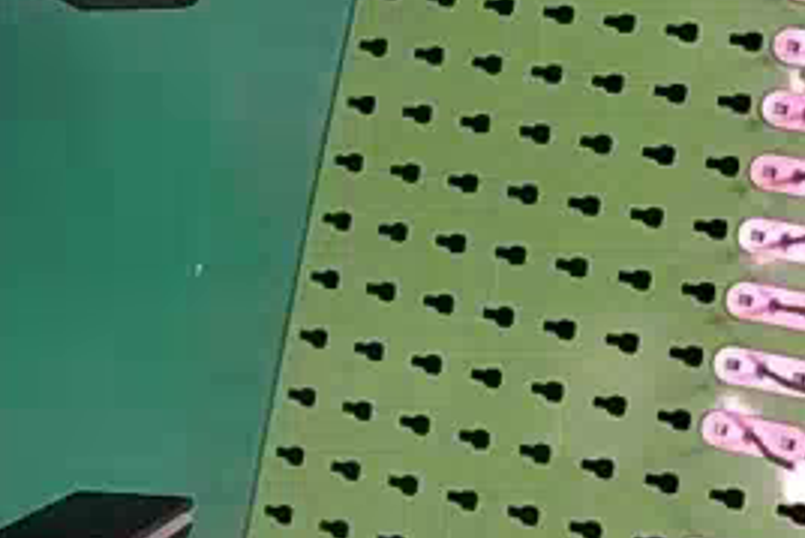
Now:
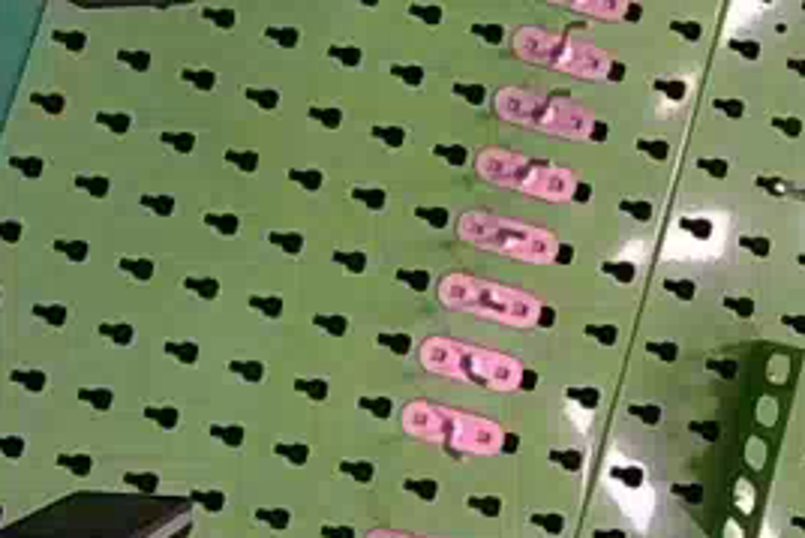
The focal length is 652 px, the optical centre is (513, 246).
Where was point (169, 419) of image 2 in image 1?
[482, 441]
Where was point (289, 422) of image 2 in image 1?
[592, 438]
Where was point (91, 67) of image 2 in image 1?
[382, 125]
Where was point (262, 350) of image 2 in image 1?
[561, 371]
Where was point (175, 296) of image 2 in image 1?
[475, 323]
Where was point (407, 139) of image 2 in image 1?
[677, 157]
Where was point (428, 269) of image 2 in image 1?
[713, 281]
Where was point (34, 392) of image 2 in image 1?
[363, 420]
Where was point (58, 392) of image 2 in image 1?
[383, 419]
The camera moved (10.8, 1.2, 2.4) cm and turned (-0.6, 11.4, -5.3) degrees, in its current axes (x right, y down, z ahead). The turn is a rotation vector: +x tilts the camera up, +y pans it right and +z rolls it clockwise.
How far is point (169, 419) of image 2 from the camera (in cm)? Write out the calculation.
Match in image 1: (482, 441)
Lens distortion: small
With the camera's turn undone = (482, 441) rotated by (0.6, -11.4, 5.3) degrees = (331, 430)
Shift in x = 331 − 169 = 162 px
Pixels from centre = 331 − 513 = -182 px
Depth = (focal length × move right − pixels from centre × move ahead) ÷ shift = (652 × 10.8 − (-182) × 2.4) ÷ 162 = (7041.6 − (-436.8)) ÷ 162 = 7478.4 ÷ 162 = 46.2 cm
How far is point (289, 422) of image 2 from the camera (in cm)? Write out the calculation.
Match in image 1: (592, 438)
Lens distortion: small
With the camera's turn undone = (592, 438) rotated by (0.6, -11.4, 5.3) degrees = (444, 431)
Shift in x = 444 − 289 = 155 px
Pixels from centre = 444 − 513 = -69 px
Depth = (focal length × move right − pixels from centre × move ahead) ÷ shift = (652 × 10.8 − (-69) × 2.4) ÷ 155 = (7041.6 − (-165.6)) ÷ 155 = 7207.2 ÷ 155 = 46.5 cm
